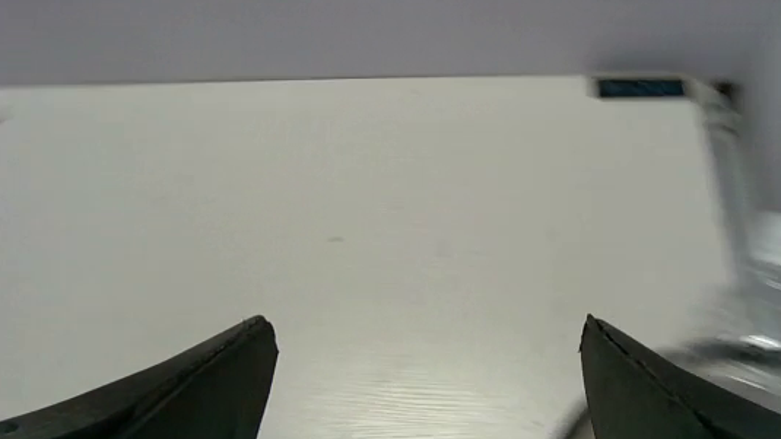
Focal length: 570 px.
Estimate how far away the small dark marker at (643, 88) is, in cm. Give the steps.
True size ≈ 10.2 cm
Endpoints: (594, 88), (685, 88)
Size in pixels = 685 - 594 = 91 px
Depth = focal length × true size / size in pixels = 570 × 10.2 / 91 = 63.9 cm
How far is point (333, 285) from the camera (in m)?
0.564
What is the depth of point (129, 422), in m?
0.083
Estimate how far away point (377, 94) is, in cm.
66.5
